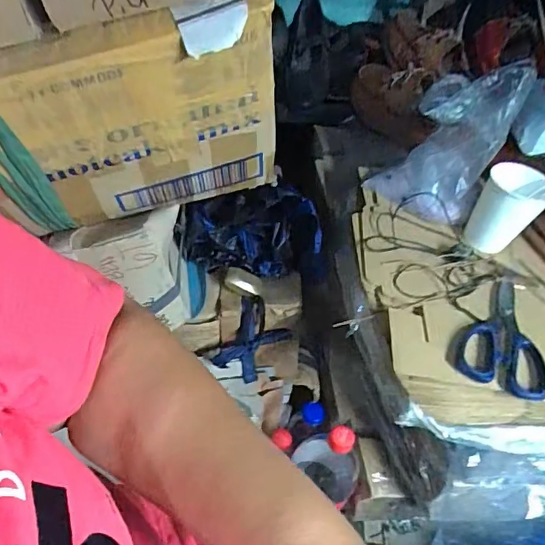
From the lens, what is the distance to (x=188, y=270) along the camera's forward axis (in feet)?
2.222

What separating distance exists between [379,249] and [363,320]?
99 millimetres

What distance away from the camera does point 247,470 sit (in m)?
0.220

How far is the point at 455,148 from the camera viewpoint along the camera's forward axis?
624mm

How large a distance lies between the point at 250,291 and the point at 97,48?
349 mm

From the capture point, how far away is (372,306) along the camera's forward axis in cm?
55.3

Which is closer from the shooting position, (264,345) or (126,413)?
(126,413)

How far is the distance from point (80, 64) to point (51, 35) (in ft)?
0.134

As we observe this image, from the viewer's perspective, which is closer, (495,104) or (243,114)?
(243,114)

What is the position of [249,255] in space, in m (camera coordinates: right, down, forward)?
(-0.033, -0.021, 0.658)

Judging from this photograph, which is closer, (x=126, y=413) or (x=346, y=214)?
(x=126, y=413)

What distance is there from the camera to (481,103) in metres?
0.590

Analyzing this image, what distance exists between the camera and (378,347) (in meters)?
0.529

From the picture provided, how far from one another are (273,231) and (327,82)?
405 millimetres

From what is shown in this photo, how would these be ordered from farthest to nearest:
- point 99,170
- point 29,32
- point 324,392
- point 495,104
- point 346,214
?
point 324,392 → point 346,214 → point 495,104 → point 99,170 → point 29,32

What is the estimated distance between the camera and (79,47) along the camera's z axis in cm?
37.9

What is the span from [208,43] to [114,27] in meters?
0.077

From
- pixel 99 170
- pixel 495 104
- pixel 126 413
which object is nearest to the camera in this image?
pixel 126 413

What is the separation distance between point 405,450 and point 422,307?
238 mm

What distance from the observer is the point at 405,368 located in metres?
0.483

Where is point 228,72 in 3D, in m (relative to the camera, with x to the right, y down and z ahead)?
(-0.038, -0.164, 0.419)

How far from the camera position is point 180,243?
645 millimetres

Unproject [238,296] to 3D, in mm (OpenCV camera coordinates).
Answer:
(-46, 33, 643)
